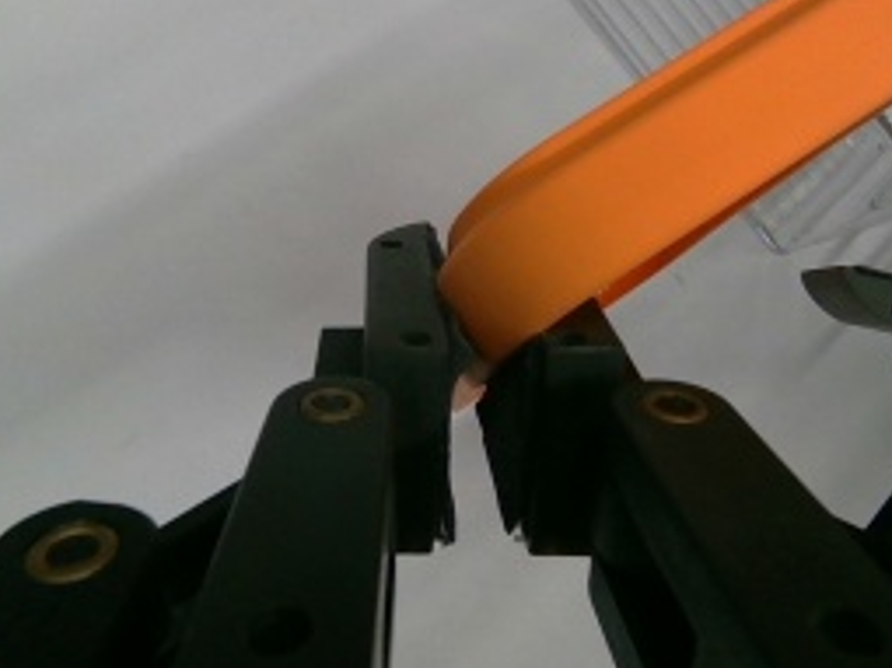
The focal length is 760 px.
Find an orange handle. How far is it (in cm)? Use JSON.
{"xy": [631, 183], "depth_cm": 8.4}
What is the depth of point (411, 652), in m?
0.237
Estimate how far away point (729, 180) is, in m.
0.084
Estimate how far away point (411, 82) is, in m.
0.274
